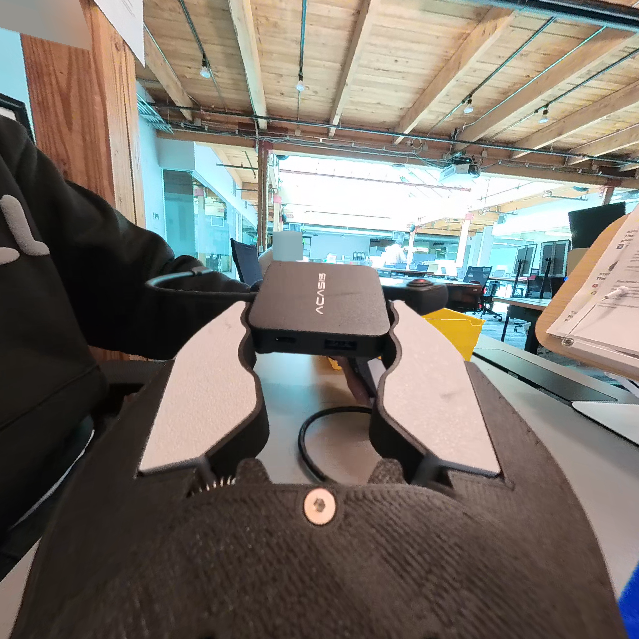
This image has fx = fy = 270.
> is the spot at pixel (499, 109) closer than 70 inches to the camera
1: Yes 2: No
2
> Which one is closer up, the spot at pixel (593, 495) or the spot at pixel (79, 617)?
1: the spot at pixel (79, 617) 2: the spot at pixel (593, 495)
1
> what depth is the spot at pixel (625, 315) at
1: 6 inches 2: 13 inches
2
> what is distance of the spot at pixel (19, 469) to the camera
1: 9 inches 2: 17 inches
1
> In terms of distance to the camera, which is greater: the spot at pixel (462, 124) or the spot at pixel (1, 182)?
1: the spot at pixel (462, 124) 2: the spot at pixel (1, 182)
1
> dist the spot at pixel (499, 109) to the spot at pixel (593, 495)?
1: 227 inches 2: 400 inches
1
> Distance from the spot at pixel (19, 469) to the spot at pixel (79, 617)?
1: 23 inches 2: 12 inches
2
